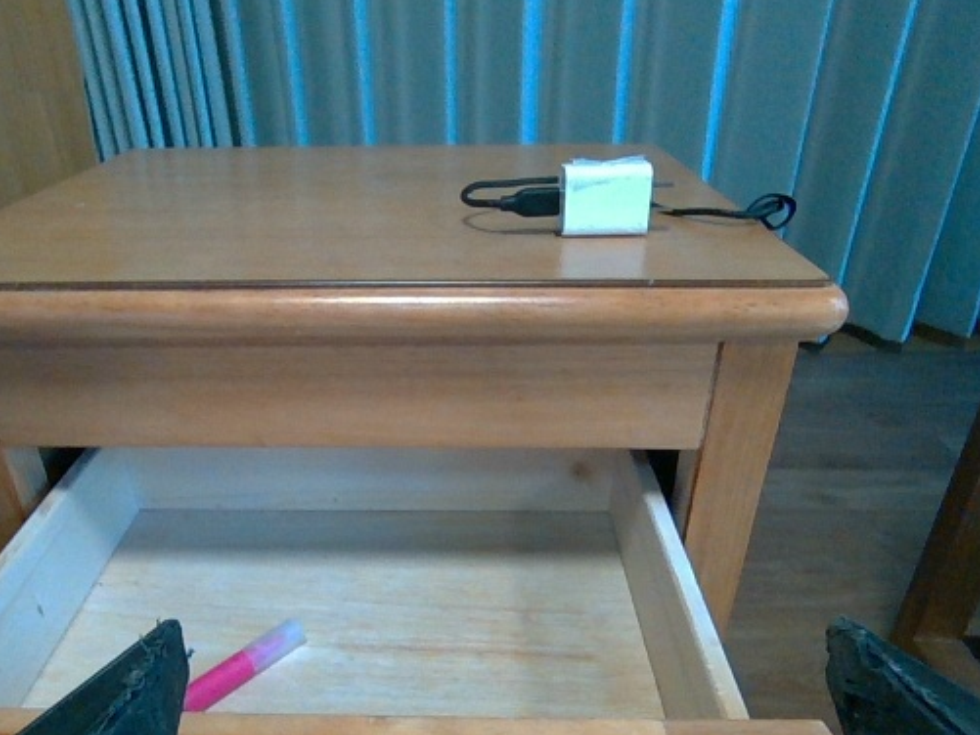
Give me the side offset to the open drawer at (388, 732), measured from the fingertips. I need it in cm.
2.2 centimetres to the left

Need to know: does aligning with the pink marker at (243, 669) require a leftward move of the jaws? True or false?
true

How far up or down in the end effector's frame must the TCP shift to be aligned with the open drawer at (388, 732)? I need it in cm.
13.3 centimetres down

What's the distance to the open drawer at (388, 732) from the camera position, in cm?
about 25.5 centimetres

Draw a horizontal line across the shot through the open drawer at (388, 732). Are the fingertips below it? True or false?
false

